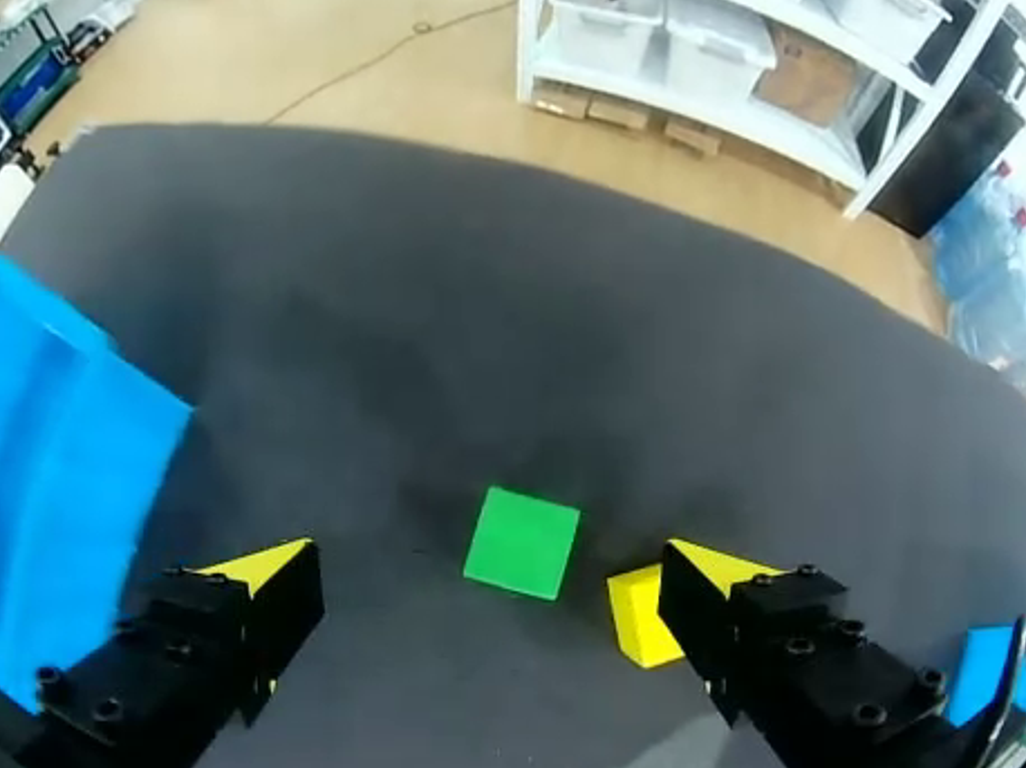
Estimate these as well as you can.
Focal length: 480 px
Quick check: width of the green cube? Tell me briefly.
Somewhere near 29 millimetres.
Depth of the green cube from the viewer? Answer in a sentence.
The green cube sits about 140 millimetres away.
